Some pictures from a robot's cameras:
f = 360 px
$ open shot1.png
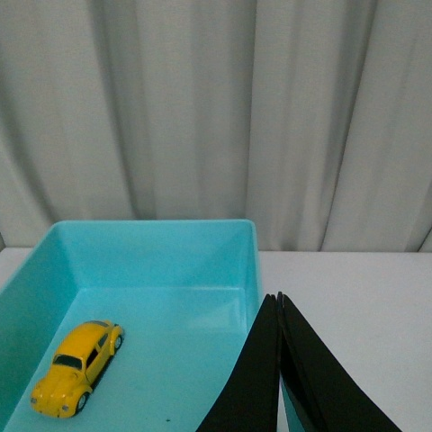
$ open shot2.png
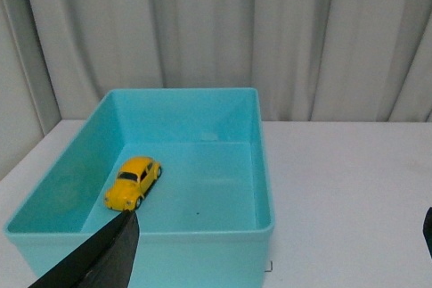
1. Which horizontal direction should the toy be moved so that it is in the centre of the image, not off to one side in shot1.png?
right
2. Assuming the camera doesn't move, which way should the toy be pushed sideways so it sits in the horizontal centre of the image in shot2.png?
right
